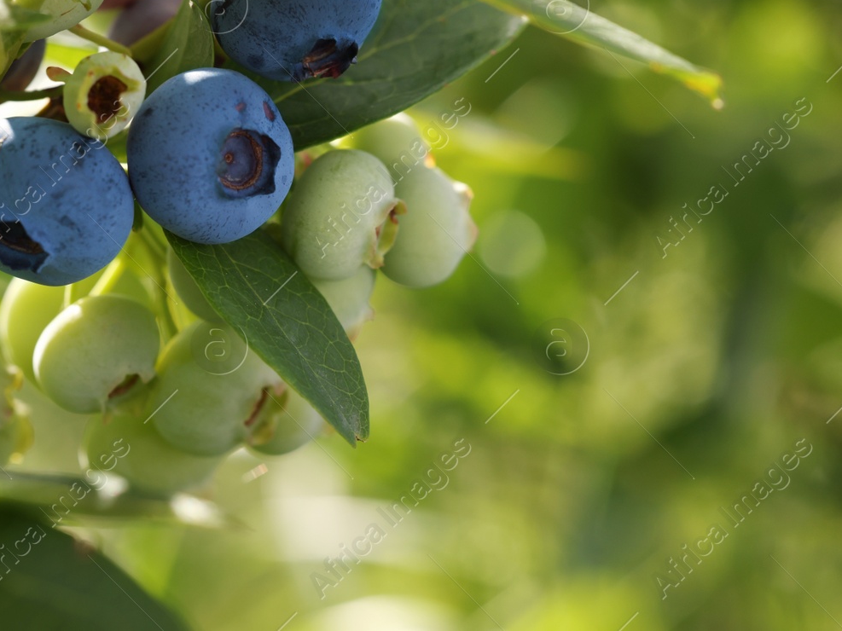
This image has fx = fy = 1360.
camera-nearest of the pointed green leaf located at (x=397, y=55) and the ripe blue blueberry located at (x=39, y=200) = The ripe blue blueberry
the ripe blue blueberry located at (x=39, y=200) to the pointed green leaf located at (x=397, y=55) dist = 3.7 centimetres
